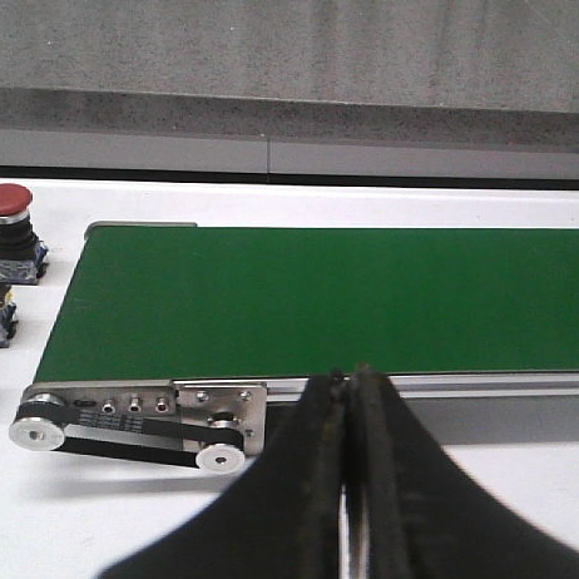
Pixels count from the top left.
Along the tool axis, the red button located at (1, 199) sits beyond the tool tip by 14 inches.
Measured along the approach axis, the fingertips are short of the green conveyor belt located at (166, 301) by 11 inches.
To reach the green conveyor belt located at (166, 301), the hand has to go left.
The horizontal offset in the image from the tool tip to the red button located at (1, 199) is 10 inches to the left.
